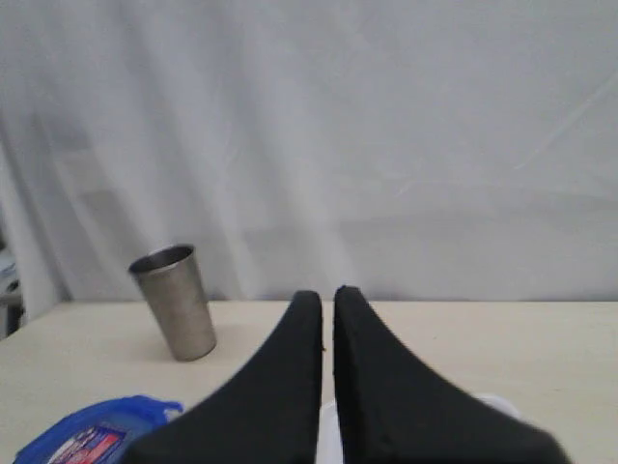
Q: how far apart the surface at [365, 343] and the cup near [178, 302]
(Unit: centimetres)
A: 58.8 centimetres.
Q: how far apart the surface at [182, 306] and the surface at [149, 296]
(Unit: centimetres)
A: 4.5 centimetres.
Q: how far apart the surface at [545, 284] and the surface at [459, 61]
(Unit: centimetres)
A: 30.1 centimetres.
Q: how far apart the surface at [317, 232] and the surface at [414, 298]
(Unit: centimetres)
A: 16.8 centimetres.
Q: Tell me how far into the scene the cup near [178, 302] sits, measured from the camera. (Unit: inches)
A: 25.1 inches.
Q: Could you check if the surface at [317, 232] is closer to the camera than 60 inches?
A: Yes.
